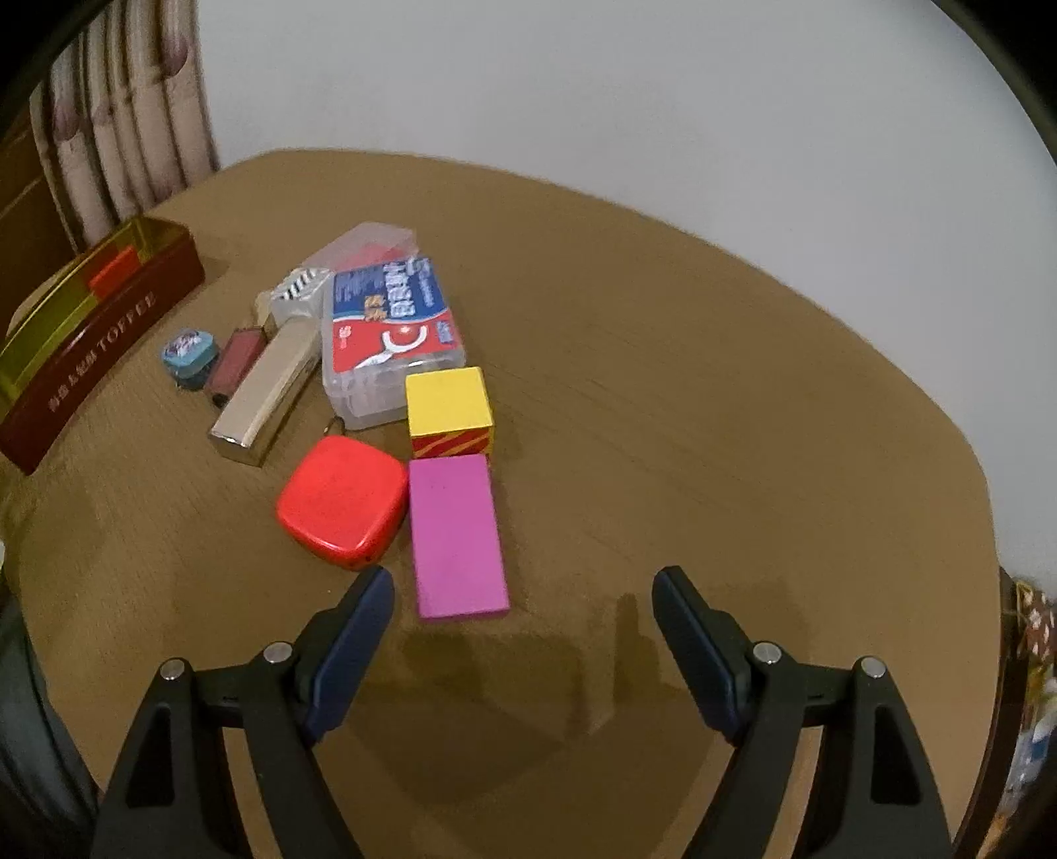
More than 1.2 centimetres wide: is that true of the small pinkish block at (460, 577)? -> yes
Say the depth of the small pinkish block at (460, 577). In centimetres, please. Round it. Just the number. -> 11
